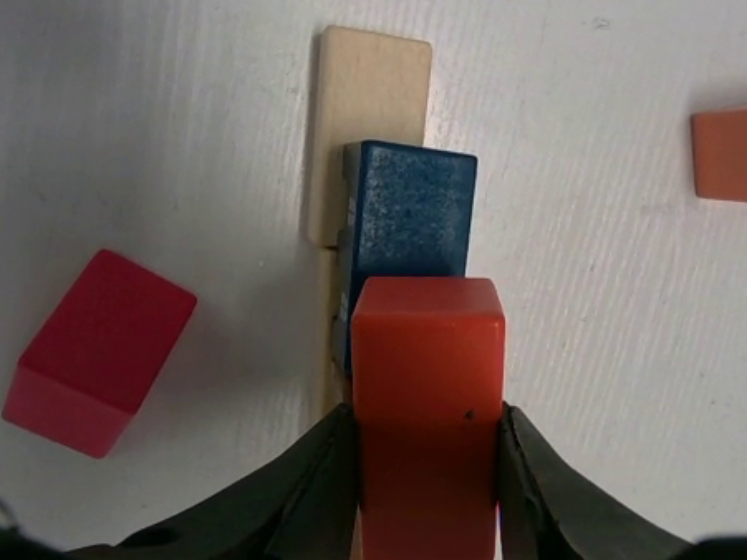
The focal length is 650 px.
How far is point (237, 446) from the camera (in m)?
0.208
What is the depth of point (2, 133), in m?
0.167
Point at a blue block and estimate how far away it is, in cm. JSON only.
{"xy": [409, 212], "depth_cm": 16.1}
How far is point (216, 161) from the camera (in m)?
0.184
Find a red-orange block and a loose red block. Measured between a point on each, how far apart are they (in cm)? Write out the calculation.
Red-orange block: pixel (426, 355), depth: about 12.4 cm
Loose red block: pixel (98, 355), depth: about 16.7 cm
Gap in the image plane: about 8.7 cm
Depth gap = 16.7 - 12.4 = 4.3 cm
Straight-line distance = sqrt(gap in the image plane^2 + depth gap^2) = sqrt(8.7^2 + 4.3^2) = 9.7 cm
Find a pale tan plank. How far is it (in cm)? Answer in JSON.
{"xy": [371, 78], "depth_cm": 17.7}
